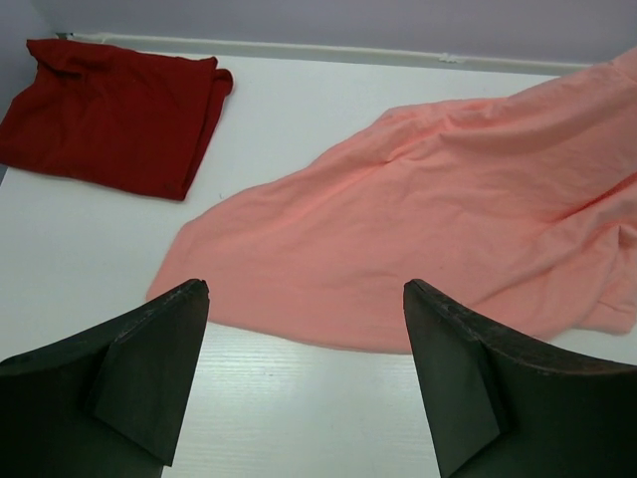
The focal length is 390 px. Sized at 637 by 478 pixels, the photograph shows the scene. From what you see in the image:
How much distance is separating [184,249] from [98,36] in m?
0.408

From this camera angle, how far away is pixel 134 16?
579 mm

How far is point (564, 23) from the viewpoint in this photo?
557 millimetres

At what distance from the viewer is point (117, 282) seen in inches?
17.47

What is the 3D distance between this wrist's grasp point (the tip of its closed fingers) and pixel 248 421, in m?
0.300

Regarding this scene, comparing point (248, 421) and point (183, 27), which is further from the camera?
point (183, 27)

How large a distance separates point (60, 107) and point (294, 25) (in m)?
0.345

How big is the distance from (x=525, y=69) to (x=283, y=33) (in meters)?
0.382

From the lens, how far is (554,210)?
19.67 inches

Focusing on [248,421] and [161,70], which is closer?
[248,421]

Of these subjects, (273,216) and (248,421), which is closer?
(248,421)

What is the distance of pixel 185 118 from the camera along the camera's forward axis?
0.505 metres

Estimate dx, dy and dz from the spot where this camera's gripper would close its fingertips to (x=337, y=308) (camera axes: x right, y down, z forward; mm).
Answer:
(25, 56, 292)

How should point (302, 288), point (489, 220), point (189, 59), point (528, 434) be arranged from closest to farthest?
point (528, 434) < point (302, 288) < point (489, 220) < point (189, 59)

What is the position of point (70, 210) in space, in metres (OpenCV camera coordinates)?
(-0.310, -0.042, 0.476)

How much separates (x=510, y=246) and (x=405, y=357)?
193 mm

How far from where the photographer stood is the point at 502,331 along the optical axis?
94 millimetres

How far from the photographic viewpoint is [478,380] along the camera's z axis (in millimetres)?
77

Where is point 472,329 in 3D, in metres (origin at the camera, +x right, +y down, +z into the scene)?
(0.036, 0.020, 0.093)

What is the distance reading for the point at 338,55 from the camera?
0.601 metres

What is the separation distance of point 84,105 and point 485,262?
55.0cm

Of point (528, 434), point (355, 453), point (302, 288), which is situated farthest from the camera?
point (302, 288)

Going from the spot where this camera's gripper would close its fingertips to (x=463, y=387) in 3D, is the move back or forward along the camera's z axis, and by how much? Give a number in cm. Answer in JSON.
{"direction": "back", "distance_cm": 6.4}

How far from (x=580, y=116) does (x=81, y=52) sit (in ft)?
2.100

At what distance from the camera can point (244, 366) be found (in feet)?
1.355

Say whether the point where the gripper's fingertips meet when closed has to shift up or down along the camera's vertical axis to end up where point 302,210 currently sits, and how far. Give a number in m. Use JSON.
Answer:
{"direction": "up", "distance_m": 0.059}

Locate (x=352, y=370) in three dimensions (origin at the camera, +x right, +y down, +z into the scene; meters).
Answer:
(0.034, 0.134, 0.415)
